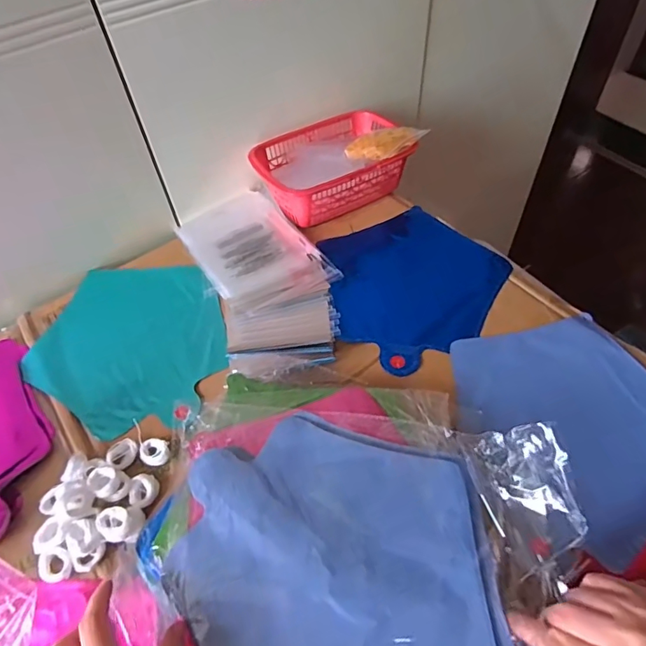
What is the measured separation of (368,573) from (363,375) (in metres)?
0.195

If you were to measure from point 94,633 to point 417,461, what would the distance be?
25.9cm

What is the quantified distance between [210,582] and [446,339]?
0.326m

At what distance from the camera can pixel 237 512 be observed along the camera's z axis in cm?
39.2

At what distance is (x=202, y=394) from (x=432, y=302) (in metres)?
0.281

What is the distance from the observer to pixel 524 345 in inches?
20.50

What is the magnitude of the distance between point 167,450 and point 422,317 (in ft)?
1.009

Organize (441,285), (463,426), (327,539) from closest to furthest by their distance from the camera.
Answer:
(327,539), (463,426), (441,285)

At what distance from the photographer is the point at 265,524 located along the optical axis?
0.384 metres

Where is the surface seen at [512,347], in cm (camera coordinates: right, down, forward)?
(20.6, 2.6, 52.0)

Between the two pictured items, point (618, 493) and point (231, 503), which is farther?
point (618, 493)

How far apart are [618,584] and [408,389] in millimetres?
219

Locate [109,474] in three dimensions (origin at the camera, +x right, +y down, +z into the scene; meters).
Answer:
(-0.196, 0.138, 0.449)

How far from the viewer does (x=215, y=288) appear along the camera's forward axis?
594mm

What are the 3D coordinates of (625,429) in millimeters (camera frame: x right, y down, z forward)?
(297, 103, 475)

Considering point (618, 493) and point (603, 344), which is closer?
point (618, 493)

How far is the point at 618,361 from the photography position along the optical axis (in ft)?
1.661

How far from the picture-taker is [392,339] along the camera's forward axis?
0.537 m

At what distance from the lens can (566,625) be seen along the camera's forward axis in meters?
0.312

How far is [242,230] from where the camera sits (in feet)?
2.137

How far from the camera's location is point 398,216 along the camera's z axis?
0.664m

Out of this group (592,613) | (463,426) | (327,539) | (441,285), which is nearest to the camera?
(592,613)

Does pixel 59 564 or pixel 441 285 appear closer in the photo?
pixel 59 564
